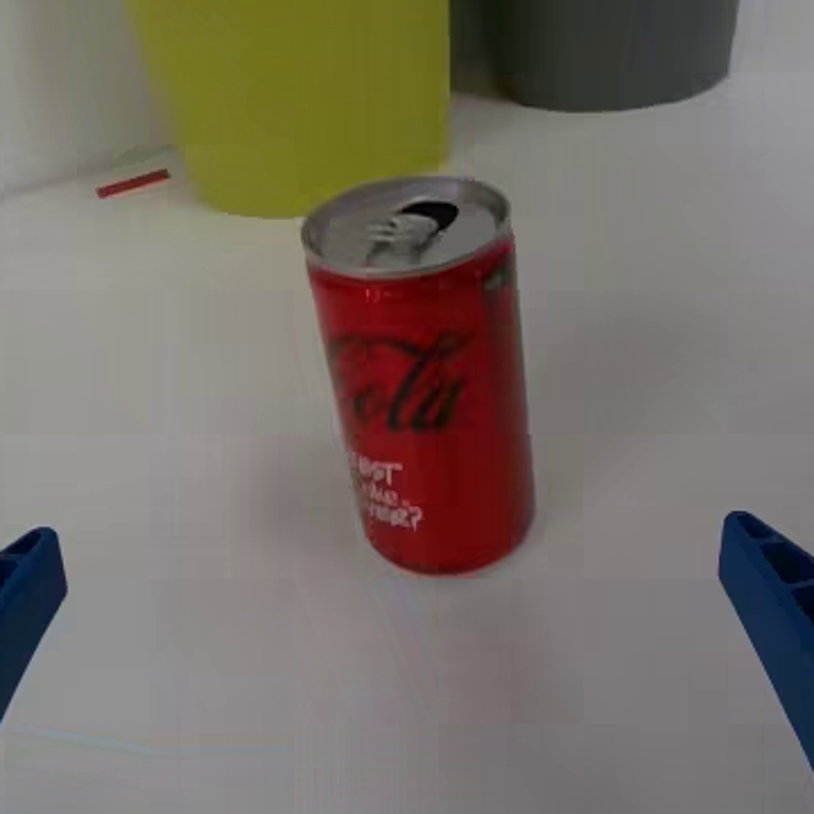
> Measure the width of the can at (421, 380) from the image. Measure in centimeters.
5.0 centimeters
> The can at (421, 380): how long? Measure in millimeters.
111 millimeters
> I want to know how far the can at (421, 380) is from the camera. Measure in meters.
0.215 meters
